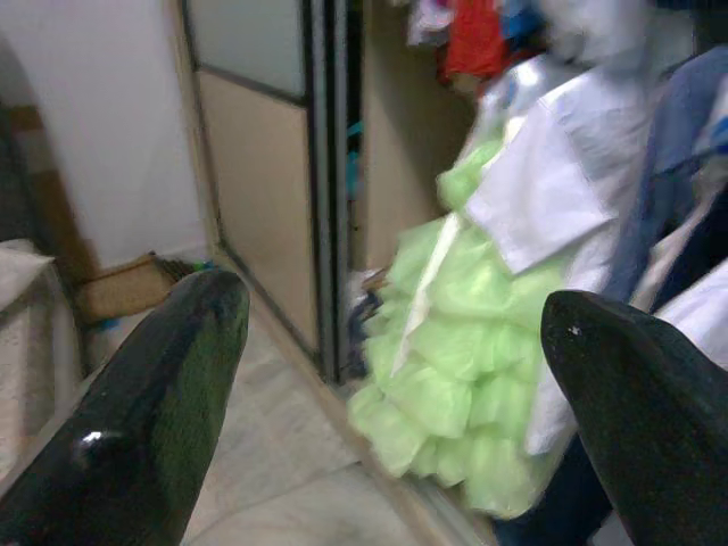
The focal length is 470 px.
**Question:** Between point (372, 521) and the green garment seen at (454, 375), which is nearer the lens? Format: JSON
**Answer:** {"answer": "green garment seen at (454, 375)"}

**Question:** how far away is the green garment seen at (454, 375) from point (372, 521)
Answer in mm. Format: JSON
**Answer:** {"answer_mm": 447}

**Question:** Is the distance from the camera to point (251, 463) greater than the distance to point (438, 380)? Format: JSON
**Answer:** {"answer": true}

**Question:** How far is it from point (548, 198) over to point (373, 87) in mm? Format: JSON
**Answer:** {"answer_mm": 465}

**Question:** in the picture how much farther away point (304, 411) is than point (373, 87)
Answer in mm. Format: JSON
**Answer:** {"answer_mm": 240}

**Question:** Does point (548, 198) fall at a range of less than 870 mm from the camera? Format: JSON
**Answer:** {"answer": true}

